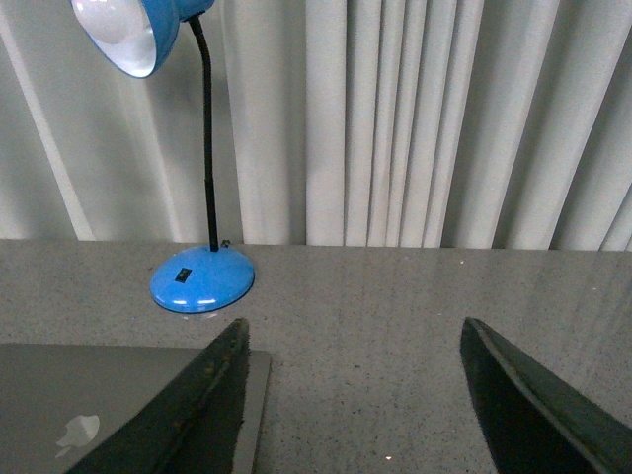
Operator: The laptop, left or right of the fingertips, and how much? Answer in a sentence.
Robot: The sideways correction needed to align the end effector with the laptop is 0.246 metres left.
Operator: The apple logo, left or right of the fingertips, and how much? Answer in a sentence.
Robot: The sideways correction needed to align the end effector with the apple logo is 0.213 metres left.
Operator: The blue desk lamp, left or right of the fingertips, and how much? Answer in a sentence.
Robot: The sideways correction needed to align the end effector with the blue desk lamp is 0.154 metres left.
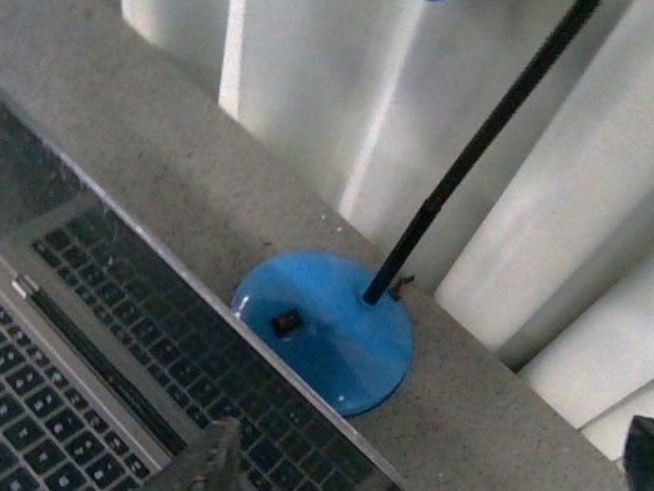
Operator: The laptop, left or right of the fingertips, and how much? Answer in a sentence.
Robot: The sideways correction needed to align the end effector with the laptop is 0.199 metres left.
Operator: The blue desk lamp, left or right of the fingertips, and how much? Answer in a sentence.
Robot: The sideways correction needed to align the end effector with the blue desk lamp is 0.044 metres left.
